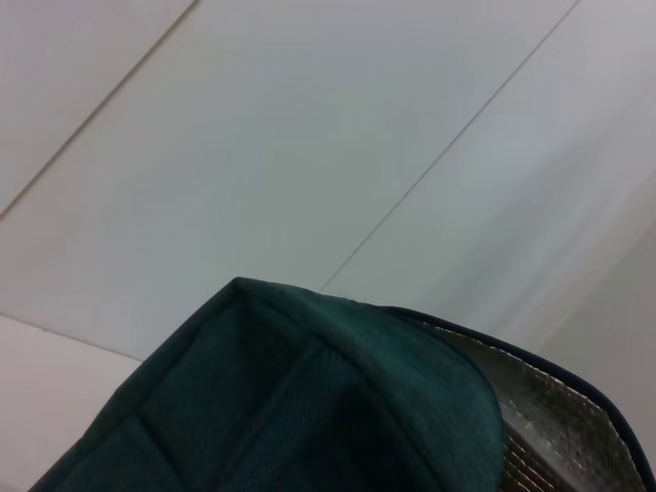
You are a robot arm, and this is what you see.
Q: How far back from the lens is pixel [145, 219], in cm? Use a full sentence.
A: The camera sees pixel [145, 219] at a depth of 48 cm.
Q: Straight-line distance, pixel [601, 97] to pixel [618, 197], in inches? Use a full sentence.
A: Between pixel [601, 97] and pixel [618, 197], the distance is 16 in.
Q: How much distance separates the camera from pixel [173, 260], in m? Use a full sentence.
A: The range from the camera to pixel [173, 260] is 0.53 m.
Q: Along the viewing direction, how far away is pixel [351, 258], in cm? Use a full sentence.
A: From where the picture was taken, pixel [351, 258] is about 71 cm away.
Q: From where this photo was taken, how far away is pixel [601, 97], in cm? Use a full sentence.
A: Measured from the camera, pixel [601, 97] is 90 cm away.
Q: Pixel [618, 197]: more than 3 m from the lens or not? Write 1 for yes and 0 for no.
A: 0
